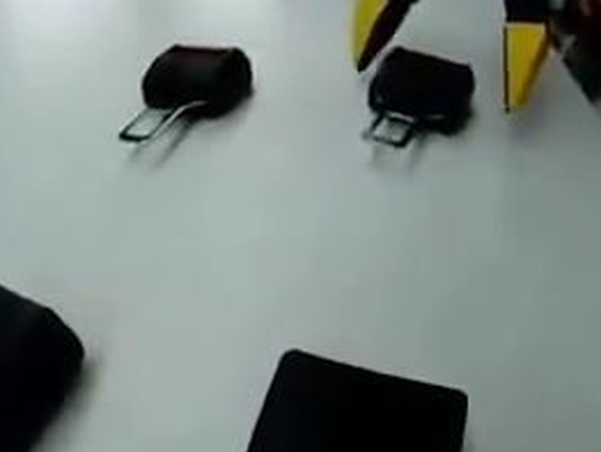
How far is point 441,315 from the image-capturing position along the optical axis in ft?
0.514

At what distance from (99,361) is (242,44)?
0.796ft

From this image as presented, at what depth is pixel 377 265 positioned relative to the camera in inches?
6.80

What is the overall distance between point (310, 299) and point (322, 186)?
0.194 ft

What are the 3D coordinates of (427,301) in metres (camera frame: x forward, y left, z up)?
(0.161, -0.044, -0.025)

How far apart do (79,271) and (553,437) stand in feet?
0.584

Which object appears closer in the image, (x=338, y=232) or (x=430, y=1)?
(x=338, y=232)

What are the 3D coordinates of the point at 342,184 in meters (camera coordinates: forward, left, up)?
(0.205, -0.018, 0.018)

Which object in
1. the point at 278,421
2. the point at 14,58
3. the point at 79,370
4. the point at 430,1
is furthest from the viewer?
the point at 430,1

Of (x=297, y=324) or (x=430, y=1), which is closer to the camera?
(x=297, y=324)

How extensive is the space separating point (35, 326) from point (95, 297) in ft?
0.135

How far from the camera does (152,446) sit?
0.126 m

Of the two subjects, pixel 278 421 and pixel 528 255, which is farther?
pixel 528 255

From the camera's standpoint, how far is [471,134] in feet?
0.770

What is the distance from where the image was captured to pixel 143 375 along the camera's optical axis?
0.143 meters

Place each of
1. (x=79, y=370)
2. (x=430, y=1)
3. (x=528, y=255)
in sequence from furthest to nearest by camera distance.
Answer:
(x=430, y=1), (x=528, y=255), (x=79, y=370)

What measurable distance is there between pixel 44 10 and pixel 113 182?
1.275ft

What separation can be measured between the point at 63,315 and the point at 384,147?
0.157 meters

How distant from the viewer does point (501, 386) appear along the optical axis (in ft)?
0.447

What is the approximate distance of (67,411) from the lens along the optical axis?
5.23 inches

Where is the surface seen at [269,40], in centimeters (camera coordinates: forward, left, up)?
(32.2, 2.2, 13.0)

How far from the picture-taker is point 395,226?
0.615 ft

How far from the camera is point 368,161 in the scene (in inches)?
8.54
